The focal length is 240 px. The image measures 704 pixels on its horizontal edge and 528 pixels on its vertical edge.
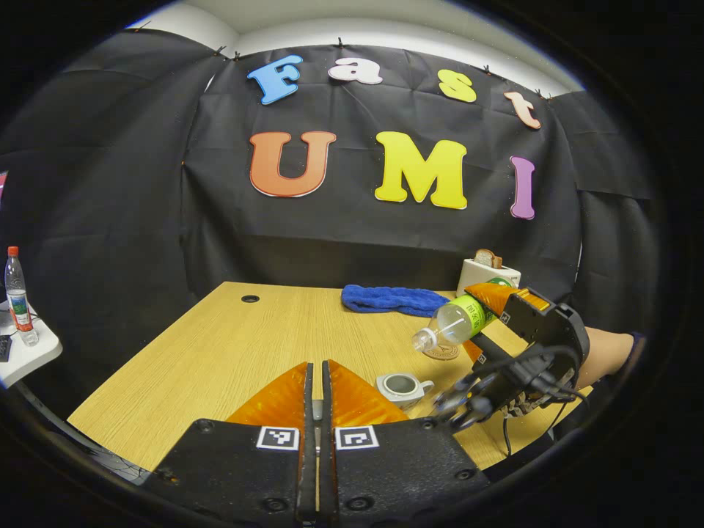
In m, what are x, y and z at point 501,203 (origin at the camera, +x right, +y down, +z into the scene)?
(0.590, -0.261, 0.745)

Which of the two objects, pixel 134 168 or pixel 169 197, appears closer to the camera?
pixel 134 168

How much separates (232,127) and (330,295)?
0.812 metres

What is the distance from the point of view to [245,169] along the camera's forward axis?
2.324ft

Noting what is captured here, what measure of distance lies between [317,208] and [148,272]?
630 millimetres

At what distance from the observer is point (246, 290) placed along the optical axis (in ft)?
2.266

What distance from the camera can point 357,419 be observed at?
0.079 metres

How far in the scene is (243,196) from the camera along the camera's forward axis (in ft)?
2.356

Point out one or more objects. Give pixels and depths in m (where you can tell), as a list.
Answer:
- red cap [13,251]
- white two-slot toaster [477,272]: 0.671 m
- small white side shelf [21,354]
- rumpled blue terry towel [393,299]: 0.652 m
- light wood-grain table [227,344]: 0.378 m

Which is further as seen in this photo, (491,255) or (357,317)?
(491,255)

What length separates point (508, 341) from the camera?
472 millimetres

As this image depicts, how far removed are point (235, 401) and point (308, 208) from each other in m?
0.662

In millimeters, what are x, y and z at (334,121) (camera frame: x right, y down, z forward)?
(-42, -595, 714)

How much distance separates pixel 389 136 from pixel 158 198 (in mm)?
839

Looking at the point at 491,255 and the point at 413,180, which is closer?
the point at 491,255

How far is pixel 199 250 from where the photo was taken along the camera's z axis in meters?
0.739

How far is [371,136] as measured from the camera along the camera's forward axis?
0.720m

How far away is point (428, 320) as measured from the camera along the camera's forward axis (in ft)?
1.974
